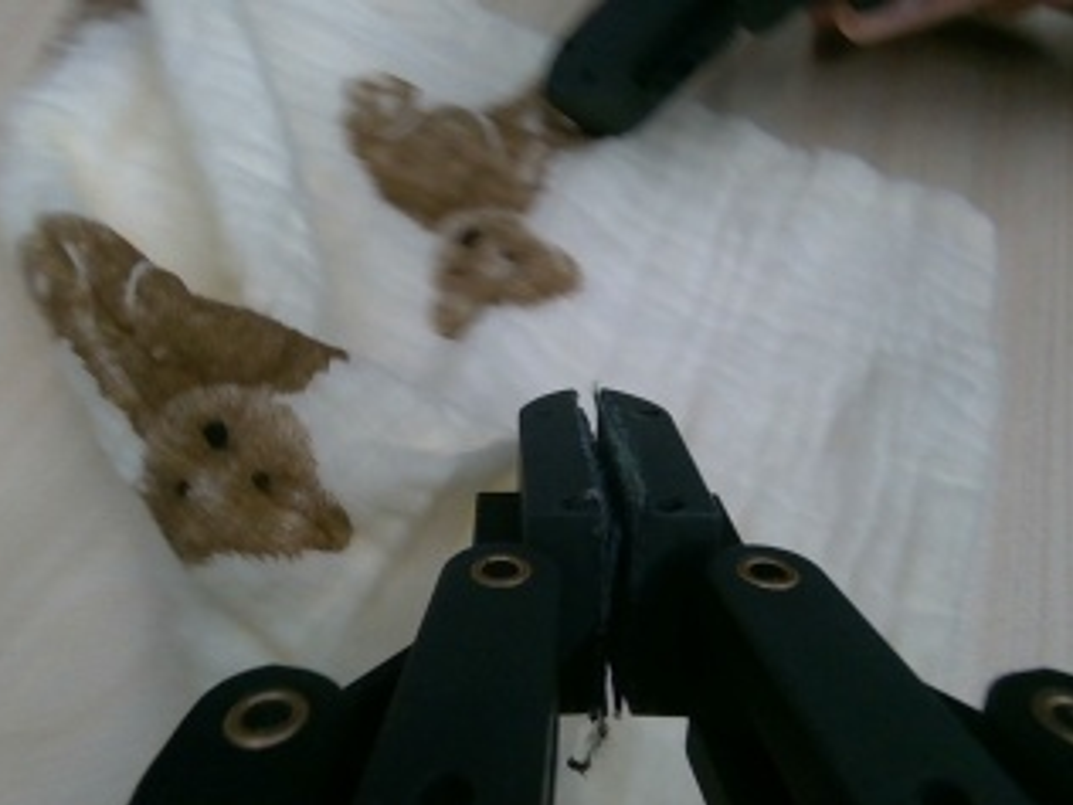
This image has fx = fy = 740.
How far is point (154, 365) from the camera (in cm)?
11.2
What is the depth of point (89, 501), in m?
0.135
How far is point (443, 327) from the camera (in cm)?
15.9
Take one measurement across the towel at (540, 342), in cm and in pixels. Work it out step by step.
Actual size: about 19.3 cm
Opposite edges: (59, 345), (990, 341)
Apparent size = sqrt((990 - 59)^2 + (345 - 341)^2) = 931 px
